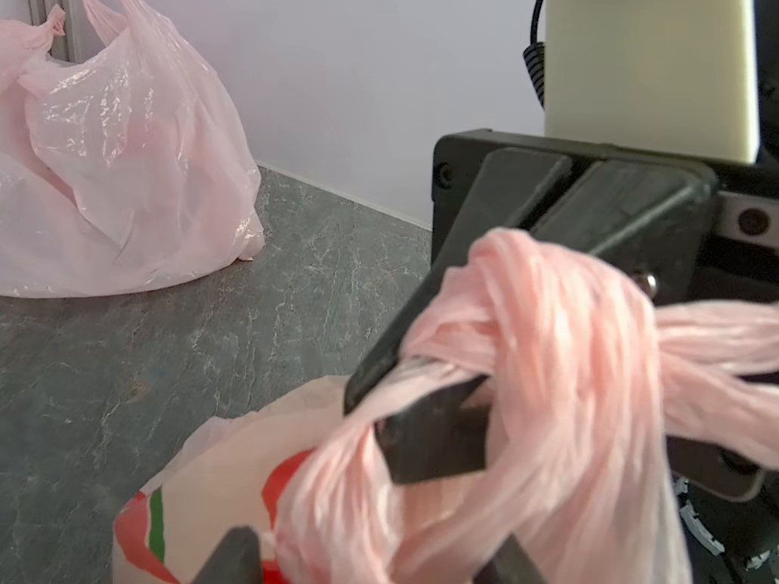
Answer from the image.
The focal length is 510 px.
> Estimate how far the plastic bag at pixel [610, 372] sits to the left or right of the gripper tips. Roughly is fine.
It comes to 4 cm to the right.
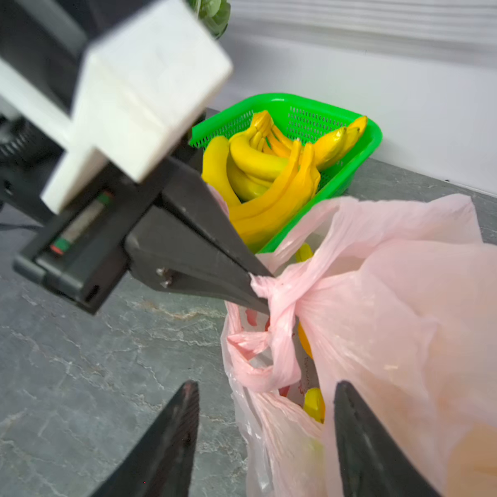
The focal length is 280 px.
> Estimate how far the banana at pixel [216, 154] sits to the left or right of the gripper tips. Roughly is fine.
It comes to 7 cm to the left.
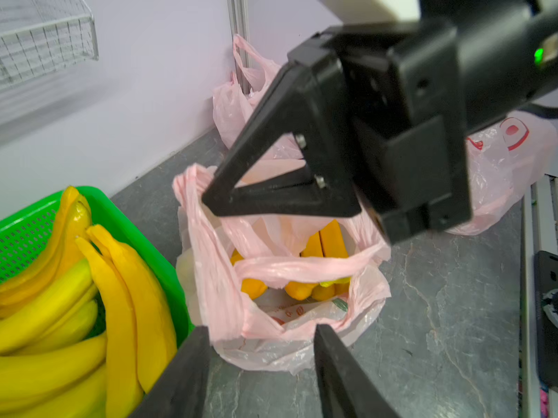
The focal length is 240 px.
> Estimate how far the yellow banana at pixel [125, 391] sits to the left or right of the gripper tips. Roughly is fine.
It comes to 11 cm to the left.
